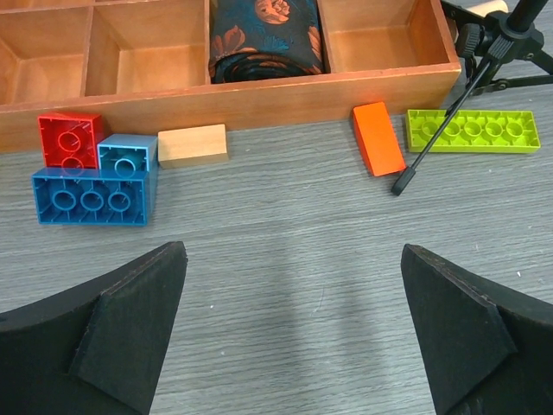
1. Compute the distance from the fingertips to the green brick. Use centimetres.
20.8
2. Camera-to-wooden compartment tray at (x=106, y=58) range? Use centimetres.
28.5
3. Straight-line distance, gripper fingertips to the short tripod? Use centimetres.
20.6
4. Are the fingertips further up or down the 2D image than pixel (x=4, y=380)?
up
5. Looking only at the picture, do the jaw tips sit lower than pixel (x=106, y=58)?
yes
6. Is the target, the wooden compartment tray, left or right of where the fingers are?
left
